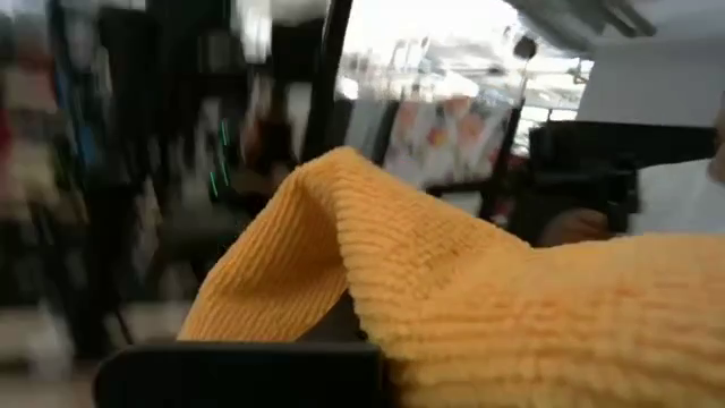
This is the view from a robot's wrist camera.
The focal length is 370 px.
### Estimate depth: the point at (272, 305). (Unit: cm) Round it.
Approx. 9 centimetres

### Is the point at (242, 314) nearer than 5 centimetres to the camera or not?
No

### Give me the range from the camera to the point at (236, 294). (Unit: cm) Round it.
Approx. 9 centimetres

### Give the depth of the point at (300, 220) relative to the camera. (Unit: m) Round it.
Approx. 0.09 metres

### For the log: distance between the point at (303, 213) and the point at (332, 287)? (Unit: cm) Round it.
Approx. 2 centimetres

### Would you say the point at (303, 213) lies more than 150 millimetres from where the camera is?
No

